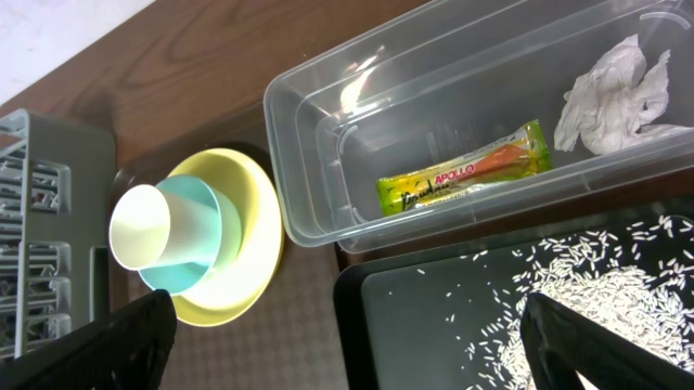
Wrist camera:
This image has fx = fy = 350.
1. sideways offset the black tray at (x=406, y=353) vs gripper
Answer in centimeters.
5.1 right
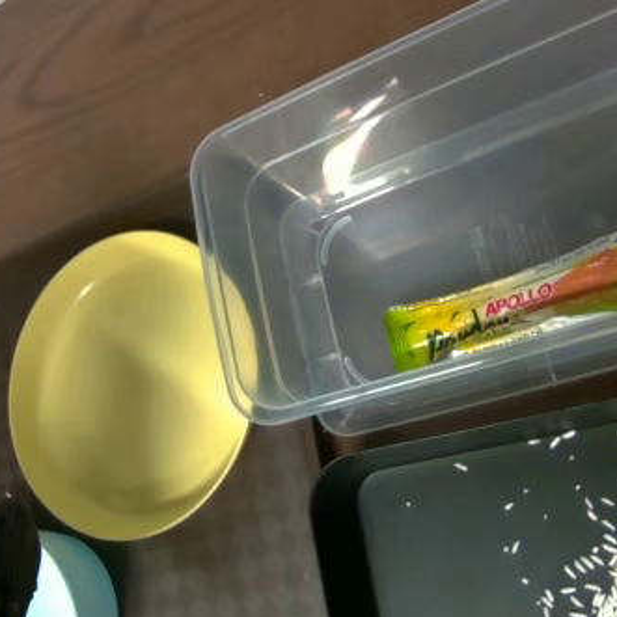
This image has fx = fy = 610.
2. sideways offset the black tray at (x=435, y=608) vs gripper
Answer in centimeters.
5.1 right
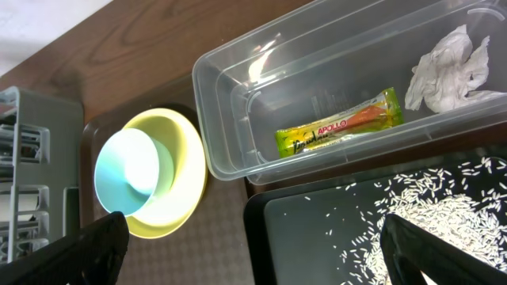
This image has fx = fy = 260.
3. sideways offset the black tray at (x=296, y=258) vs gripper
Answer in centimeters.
5.1 right
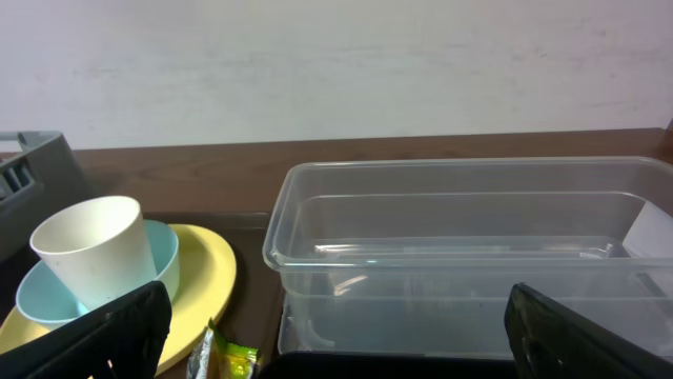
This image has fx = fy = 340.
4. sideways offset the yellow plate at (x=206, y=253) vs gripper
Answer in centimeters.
13.1 left
